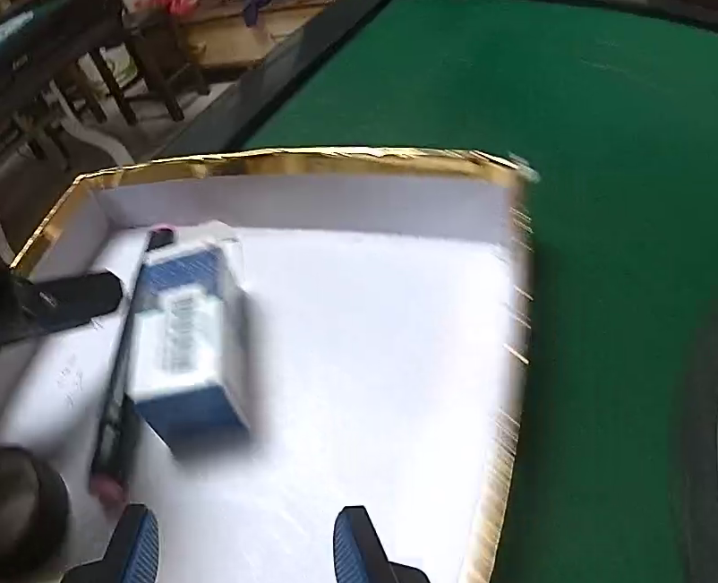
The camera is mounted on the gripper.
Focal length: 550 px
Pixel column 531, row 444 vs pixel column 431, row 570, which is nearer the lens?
Going with pixel column 431, row 570.
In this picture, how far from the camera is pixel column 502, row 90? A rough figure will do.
Its depth is about 0.34 m.
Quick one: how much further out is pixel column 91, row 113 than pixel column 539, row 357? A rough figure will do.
Estimated 2.23 m.
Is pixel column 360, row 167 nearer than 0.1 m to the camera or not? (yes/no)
no
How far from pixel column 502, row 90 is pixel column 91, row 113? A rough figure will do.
Estimated: 2.63 m.
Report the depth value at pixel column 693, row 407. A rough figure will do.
I'd estimate 0.18 m.
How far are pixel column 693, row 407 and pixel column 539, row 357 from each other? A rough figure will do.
They're about 0.06 m apart.
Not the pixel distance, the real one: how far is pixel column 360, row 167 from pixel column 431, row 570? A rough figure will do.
My estimate is 0.16 m.
